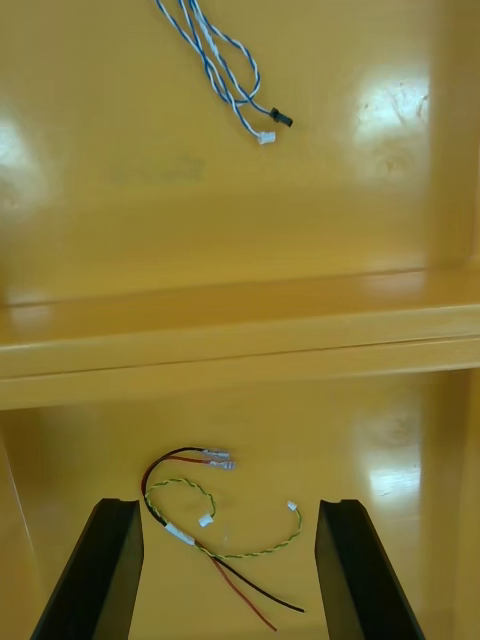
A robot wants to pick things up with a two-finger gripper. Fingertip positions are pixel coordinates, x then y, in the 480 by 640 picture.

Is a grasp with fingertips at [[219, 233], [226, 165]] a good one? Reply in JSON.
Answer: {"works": false, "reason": "misses"}

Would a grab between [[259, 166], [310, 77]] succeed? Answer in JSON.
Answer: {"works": true}

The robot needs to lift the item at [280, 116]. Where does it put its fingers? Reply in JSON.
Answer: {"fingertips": [[260, 139], [285, 90]]}

